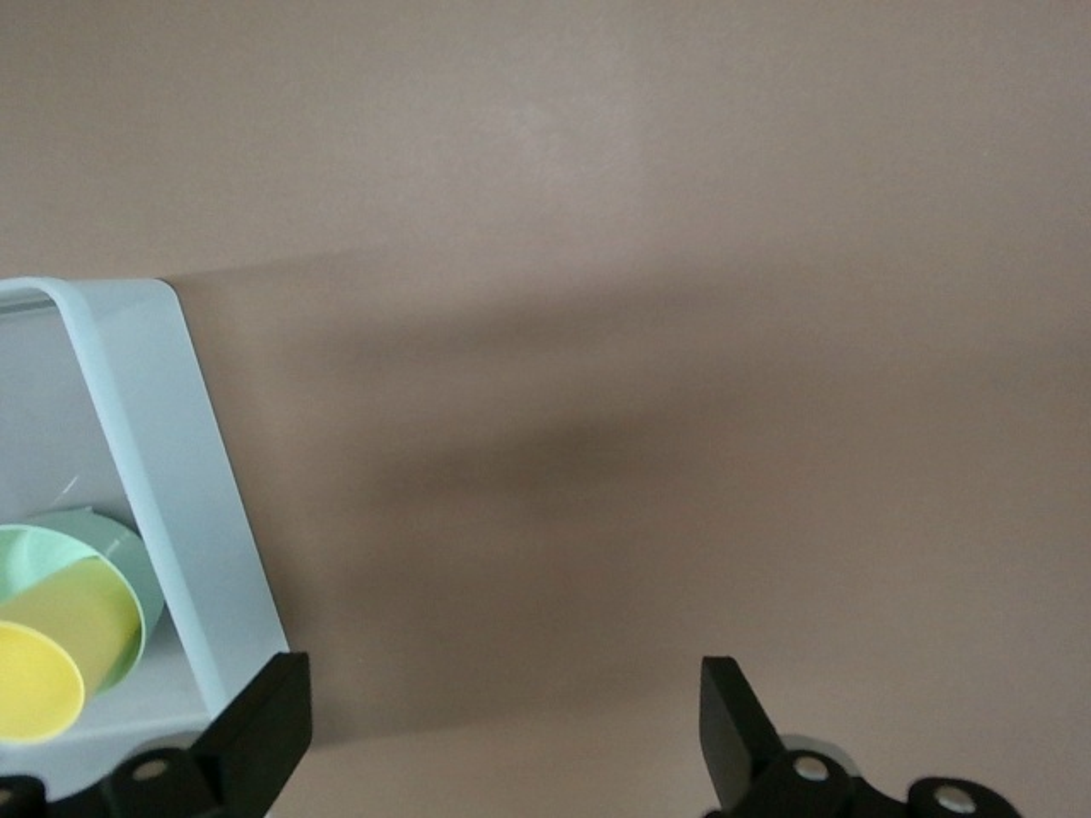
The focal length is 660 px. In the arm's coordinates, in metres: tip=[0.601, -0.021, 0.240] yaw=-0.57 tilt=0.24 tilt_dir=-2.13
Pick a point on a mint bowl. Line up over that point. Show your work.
Mint bowl: at (94, 554)
Going straight down, the gripper lands at: (531, 389)
Error right in the picture ≈ -0.263 m
Error up in the picture ≈ -0.088 m
Picture right, in the arm's axes = (cos(yaw), sin(yaw)) = (cos(-0.57), sin(-0.57)) = (0.842, -0.540)
Picture up, in the arm's axes = (-sin(yaw), cos(yaw)) = (0.540, 0.842)
Move = error right × picture right + error up × picture up = -0.263 × (0.842, -0.540) + (-0.088) × (0.540, 0.842) = (-0.269, 0.068) m
New position = tip + move = (0.601, -0.021) + (-0.269, 0.068) = (0.332, 0.047) m
Length of the move = √((-0.269)² + 0.068²) = 0.277 m
Lined up already (within 0.02 m)? 0.277 ≥ 0.02, so no
